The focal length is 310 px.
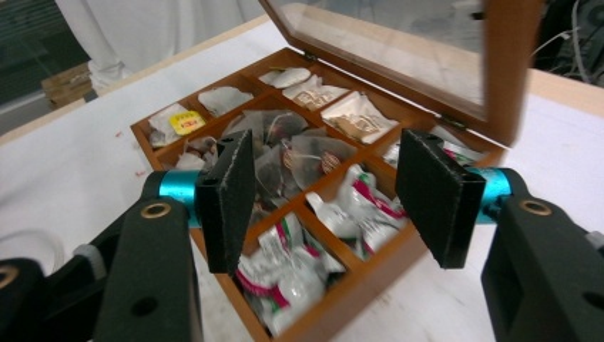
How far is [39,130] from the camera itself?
0.435 m

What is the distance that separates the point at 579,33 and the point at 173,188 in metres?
1.684

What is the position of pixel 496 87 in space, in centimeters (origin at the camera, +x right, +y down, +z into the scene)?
(10.6, -4.5, 16.8)

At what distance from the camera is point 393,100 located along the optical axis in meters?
0.261

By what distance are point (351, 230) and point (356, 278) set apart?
0.034 m

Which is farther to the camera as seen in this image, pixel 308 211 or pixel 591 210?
pixel 591 210

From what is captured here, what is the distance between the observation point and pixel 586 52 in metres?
1.234

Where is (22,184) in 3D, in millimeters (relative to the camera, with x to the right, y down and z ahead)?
(-322, 16, 354)

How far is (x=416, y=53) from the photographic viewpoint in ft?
0.651

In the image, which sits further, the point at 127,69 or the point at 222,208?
the point at 127,69

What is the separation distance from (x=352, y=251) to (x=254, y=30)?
49.0 centimetres

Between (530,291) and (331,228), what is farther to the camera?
(331,228)

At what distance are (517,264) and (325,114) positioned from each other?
0.698 feet

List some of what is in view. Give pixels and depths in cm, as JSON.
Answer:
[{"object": "dark tea bags", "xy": [292, 153], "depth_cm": 23.9}, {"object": "red-and-white packets", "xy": [285, 278], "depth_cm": 16.8}]

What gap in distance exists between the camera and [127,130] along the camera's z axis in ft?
1.294

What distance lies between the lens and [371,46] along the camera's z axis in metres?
0.236

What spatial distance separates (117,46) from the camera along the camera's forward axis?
148.4 cm

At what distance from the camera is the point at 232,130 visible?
0.271 meters
